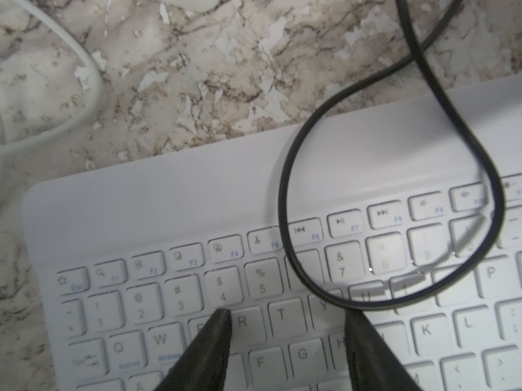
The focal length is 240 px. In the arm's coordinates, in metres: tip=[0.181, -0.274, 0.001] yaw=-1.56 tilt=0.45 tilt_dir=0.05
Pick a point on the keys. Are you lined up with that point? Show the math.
Keys: at (281, 315)
Where the gripper would land: (286, 318)
Error right in the picture ≈ -0.002 m
Error up in the picture ≈ 0.004 m
Picture right, in the arm's axes = (cos(yaw), sin(yaw)) = (cos(-1.56), sin(-1.56)) = (0.011, -1.000)
Picture up, in the arm's axes = (-sin(yaw), cos(yaw)) = (1.000, 0.011)
Move = error right × picture right + error up × picture up = -0.002 × (0.011, -1.000) + 0.004 × (1.000, 0.011) = (0.004, 0.002) m
Goal = tip + move = (0.181, -0.274) + (0.004, 0.002) = (0.185, -0.272) m
Length of the move = √(0.004² + 0.002²) = 0.004 m
Lined up (within 0.02 m)? 0.004 < 0.02, so yes
